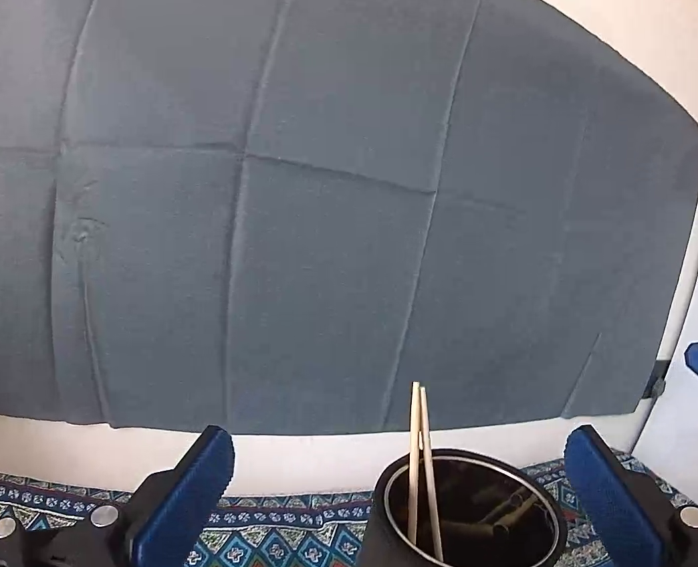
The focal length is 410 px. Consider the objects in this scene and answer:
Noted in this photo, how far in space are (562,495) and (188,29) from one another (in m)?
0.668

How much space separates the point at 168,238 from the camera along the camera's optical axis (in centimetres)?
37.5

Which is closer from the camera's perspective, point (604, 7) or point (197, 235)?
point (197, 235)

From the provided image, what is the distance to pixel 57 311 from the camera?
0.358 meters

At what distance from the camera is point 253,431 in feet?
1.504

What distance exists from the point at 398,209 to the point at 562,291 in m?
0.283

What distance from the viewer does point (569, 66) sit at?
442 millimetres

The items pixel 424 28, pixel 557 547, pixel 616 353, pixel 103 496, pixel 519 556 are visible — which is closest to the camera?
pixel 557 547

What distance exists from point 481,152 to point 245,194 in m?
0.266

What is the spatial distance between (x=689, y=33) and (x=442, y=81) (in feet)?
2.014

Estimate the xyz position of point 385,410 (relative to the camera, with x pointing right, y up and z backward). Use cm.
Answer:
(4.4, -15.9, -49.9)

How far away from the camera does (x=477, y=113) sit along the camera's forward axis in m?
0.429

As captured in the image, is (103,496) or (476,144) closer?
(103,496)

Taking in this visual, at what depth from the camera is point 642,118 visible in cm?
49.9

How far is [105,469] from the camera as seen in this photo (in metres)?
0.403

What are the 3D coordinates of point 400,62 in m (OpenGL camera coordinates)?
(0.048, 0.235, -0.390)

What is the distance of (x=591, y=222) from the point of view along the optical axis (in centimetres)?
51.7

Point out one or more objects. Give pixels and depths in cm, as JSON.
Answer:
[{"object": "big grey cloth", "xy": [299, 193], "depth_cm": 40.0}, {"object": "patterned cloth", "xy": [279, 554], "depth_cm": 29.5}]
